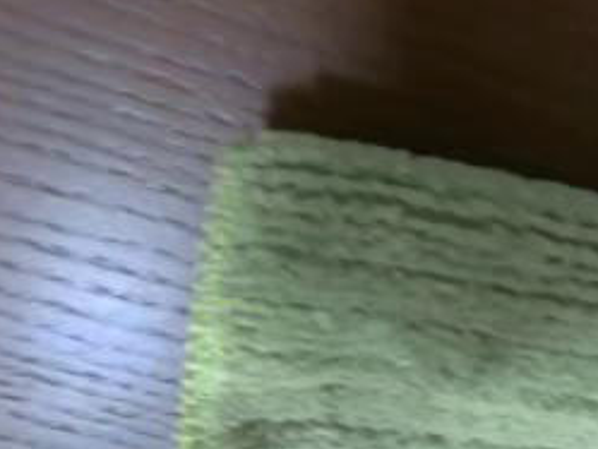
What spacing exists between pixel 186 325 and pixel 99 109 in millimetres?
37

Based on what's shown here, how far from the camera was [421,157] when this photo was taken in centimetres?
12.1

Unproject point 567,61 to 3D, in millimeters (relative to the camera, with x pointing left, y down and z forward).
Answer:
(-42, -26, 118)

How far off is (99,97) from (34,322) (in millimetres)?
40

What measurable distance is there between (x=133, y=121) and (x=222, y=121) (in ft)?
0.04

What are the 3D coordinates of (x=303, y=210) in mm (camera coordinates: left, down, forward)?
(-1, -2, 123)

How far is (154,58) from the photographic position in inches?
4.89

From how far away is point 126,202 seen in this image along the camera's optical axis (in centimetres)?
13.1

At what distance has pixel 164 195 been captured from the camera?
5.10 inches

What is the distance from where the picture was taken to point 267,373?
0.13 metres

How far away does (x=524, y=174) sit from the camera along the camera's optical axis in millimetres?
124

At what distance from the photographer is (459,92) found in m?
0.12

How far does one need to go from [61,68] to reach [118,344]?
46 millimetres

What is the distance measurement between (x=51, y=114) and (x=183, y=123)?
20 millimetres

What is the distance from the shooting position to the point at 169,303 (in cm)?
13.5

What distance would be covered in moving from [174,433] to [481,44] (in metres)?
0.09

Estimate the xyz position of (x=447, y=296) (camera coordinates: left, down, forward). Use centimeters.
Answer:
(-2.4, 1.2, 12.5)

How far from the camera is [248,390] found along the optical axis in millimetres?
132
